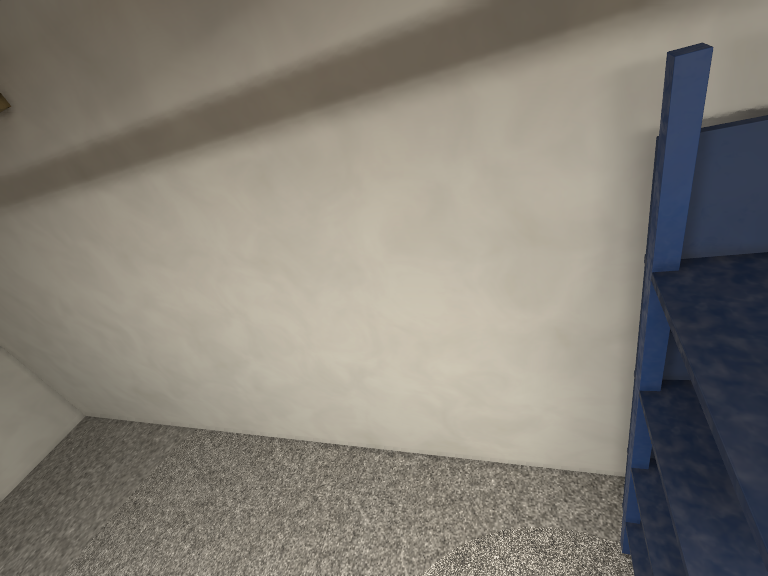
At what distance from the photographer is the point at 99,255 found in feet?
7.959

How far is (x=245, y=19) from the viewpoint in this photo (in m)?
1.312

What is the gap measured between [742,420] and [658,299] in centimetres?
46.3

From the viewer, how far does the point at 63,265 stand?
8.592ft

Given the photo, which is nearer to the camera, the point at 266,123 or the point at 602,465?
the point at 266,123

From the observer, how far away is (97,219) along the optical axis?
220.8 centimetres

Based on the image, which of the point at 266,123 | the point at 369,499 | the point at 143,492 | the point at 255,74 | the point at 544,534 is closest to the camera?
the point at 255,74

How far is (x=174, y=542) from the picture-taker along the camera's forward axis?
2.892 m

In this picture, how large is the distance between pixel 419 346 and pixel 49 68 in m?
2.150

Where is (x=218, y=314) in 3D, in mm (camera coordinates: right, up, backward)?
(-1076, -172, -2463)

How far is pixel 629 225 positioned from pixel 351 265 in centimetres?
117.3

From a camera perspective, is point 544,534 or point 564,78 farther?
point 544,534

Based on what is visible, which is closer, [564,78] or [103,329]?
[564,78]

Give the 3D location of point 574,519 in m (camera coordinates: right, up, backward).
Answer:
(1.121, -1.363, -2.231)

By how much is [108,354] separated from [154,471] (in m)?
1.178

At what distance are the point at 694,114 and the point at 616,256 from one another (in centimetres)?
77.0

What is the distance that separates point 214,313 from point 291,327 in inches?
21.97

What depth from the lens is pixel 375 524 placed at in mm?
2550

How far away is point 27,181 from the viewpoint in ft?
7.126

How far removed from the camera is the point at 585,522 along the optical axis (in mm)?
2203

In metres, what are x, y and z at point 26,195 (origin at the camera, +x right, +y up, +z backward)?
(-2.126, 0.550, -2.254)

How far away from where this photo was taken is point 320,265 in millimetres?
1938

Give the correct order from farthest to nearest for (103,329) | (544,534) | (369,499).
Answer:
1. (103,329)
2. (369,499)
3. (544,534)
